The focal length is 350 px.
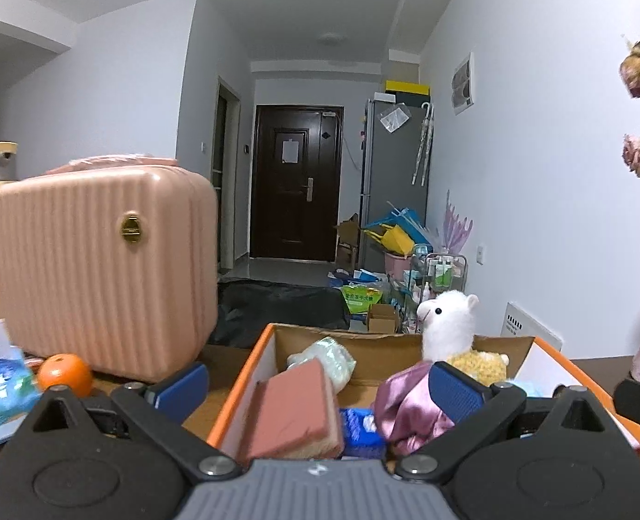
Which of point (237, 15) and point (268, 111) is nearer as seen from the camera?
point (237, 15)

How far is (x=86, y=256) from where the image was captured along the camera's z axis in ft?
0.98

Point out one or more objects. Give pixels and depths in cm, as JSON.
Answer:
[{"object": "white-and-yellow alpaca plush", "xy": [448, 327], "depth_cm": 32.4}, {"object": "orange", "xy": [64, 375], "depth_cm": 25.7}, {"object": "crumpled mauve satin cloth", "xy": [406, 405], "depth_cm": 21.9}, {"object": "orange-edged cardboard box", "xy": [247, 378], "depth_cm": 26.3}, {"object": "ribbed pink suitcase", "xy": [103, 267], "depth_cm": 30.1}, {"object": "pink sponge block", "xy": [293, 415], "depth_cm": 23.1}]

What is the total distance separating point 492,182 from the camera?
1.55m

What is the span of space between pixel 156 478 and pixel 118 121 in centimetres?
302.1

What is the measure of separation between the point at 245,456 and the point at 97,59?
11.049 feet

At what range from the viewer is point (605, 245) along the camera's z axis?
727 mm

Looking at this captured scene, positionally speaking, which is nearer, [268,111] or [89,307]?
[89,307]

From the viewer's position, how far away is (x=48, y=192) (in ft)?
0.94

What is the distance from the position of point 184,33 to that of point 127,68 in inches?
22.07

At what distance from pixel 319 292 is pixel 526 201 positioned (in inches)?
35.77

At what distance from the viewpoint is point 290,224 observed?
4.69 meters

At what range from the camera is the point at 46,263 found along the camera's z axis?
0.30 m

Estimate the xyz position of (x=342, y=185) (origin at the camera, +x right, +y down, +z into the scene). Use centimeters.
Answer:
(29.5, -99.3, 455.6)

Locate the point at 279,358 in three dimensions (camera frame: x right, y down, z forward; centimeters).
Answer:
(-4.6, 11.2, 38.2)

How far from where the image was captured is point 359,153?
14.609ft

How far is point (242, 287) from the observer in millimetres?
1195

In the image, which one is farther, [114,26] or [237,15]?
[237,15]
